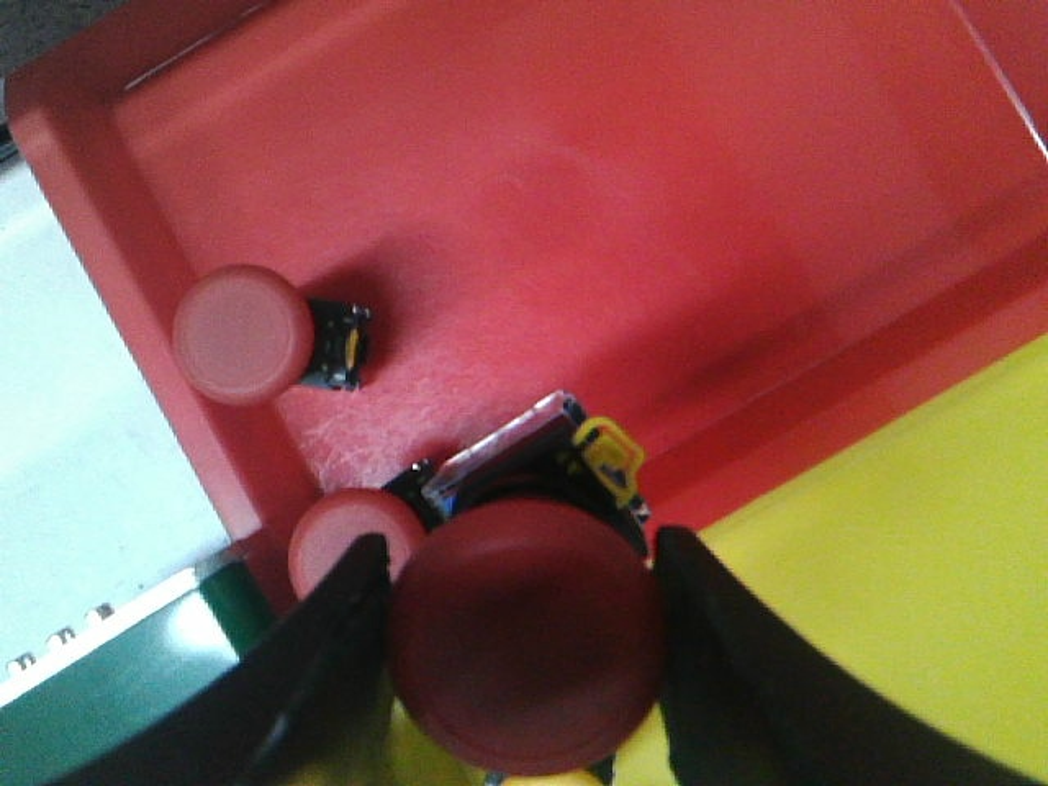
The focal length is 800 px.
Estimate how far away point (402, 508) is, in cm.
22.0
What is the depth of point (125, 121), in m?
0.304
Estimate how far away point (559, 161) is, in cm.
29.5
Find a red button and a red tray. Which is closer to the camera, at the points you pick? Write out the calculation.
Red button: pixel (526, 613), depth: about 9.8 cm
Red tray: pixel (750, 225), depth: about 29.1 cm
Depths: 9.8 < 29.1
Closer: red button
